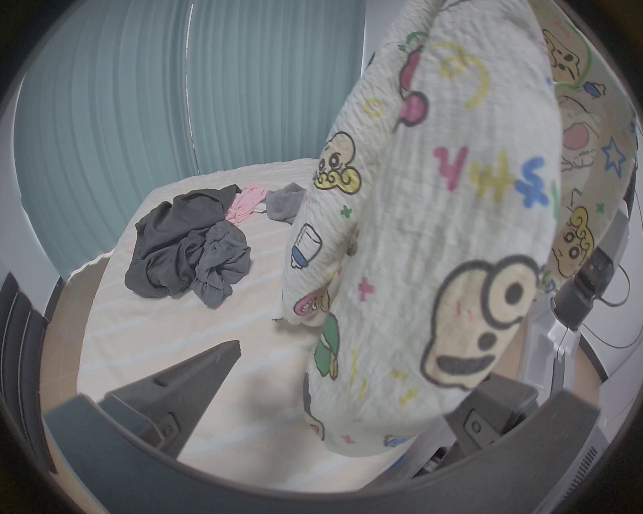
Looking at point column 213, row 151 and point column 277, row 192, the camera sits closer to point column 277, row 192.
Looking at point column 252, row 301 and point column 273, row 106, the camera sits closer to point column 252, row 301.
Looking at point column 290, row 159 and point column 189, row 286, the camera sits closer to point column 189, row 286.
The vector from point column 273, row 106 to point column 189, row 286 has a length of 1593 millimetres.
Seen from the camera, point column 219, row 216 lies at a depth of 390 millimetres.
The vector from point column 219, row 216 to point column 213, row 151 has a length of 1168 millimetres.
